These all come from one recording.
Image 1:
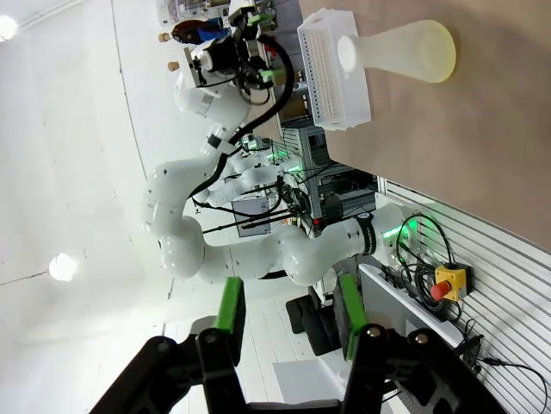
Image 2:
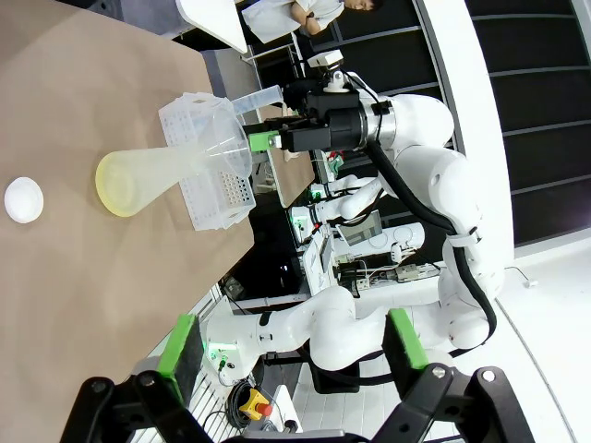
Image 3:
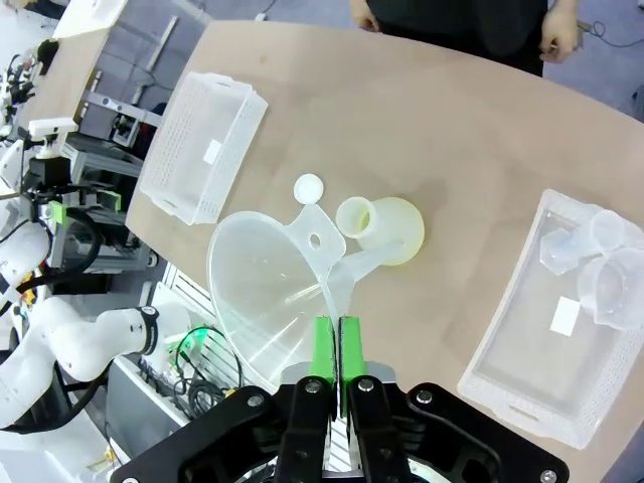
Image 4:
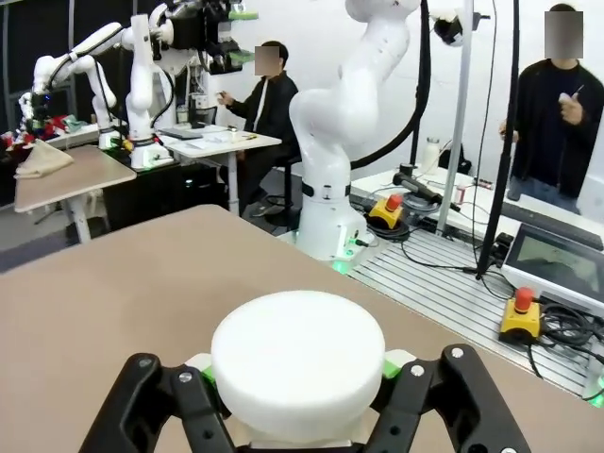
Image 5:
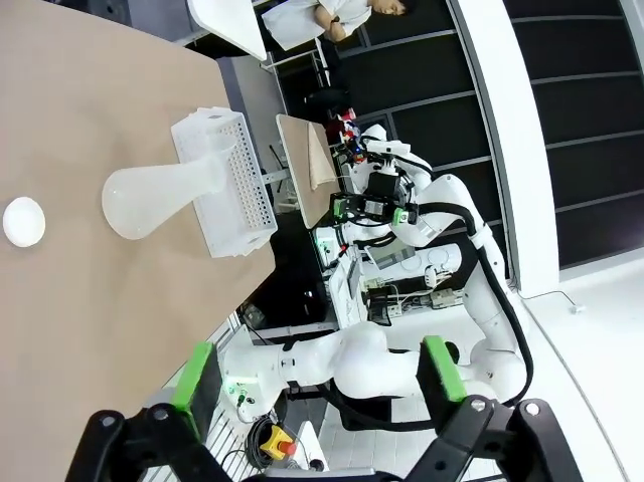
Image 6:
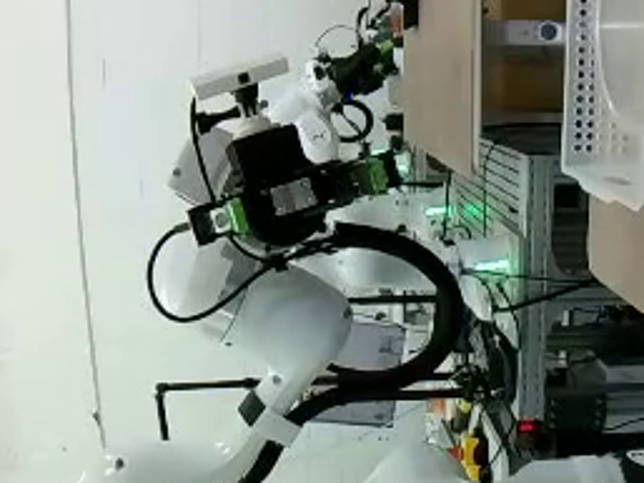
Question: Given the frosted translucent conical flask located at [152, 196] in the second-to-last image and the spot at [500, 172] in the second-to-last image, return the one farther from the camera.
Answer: The spot at [500, 172] in the second-to-last image.

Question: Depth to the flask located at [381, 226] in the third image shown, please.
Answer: Approximately 0.42 m.

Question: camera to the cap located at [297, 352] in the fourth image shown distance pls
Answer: Approximately 0.10 m.

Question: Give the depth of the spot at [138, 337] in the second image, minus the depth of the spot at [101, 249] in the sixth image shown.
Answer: -4.14 m.

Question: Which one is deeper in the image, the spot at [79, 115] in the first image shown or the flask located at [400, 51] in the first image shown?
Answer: The spot at [79, 115] in the first image shown.

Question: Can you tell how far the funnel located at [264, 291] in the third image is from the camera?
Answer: Approximately 0.19 m.

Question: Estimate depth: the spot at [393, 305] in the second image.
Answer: Approximately 4.27 m.

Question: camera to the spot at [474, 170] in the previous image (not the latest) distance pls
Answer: Approximately 4.55 m.

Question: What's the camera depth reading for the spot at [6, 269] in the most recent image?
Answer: Approximately 4.55 m.

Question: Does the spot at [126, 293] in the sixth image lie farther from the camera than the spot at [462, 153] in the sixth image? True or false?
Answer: True.

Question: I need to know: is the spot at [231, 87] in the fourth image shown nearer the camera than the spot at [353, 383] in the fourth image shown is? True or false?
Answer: False.

